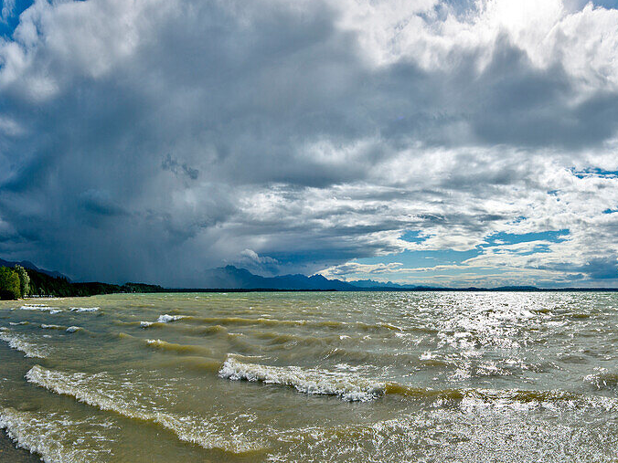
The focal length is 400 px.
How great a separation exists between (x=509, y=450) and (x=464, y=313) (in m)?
40.4

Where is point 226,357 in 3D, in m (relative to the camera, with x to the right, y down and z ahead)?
(-3.66, 5.91, 19.25)

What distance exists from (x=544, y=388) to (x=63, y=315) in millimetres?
51755

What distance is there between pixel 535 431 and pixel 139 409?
10313 mm

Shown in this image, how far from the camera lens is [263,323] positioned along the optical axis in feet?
108

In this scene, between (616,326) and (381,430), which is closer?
(381,430)

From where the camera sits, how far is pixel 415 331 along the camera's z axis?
84.9 feet

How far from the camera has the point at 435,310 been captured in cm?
5018

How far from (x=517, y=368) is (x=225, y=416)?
1072 cm

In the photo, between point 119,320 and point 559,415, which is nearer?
point 559,415

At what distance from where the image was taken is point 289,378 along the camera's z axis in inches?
559

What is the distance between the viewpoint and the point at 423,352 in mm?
18426

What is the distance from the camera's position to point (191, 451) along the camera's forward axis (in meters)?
8.73

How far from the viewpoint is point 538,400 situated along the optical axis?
1045 cm

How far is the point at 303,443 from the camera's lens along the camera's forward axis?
8685mm

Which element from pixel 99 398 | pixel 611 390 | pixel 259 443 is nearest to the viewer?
pixel 259 443

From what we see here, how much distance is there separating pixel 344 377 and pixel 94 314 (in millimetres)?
42651

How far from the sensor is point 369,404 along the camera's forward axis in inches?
440

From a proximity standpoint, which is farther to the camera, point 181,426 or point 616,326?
point 616,326

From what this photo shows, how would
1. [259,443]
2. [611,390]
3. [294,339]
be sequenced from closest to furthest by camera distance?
[259,443]
[611,390]
[294,339]

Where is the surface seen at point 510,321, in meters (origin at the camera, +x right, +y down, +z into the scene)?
(17.87, 8.08, 32.97)

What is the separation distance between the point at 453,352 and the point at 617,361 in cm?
664

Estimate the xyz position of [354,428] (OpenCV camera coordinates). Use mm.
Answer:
(1130, 4697, 9362)
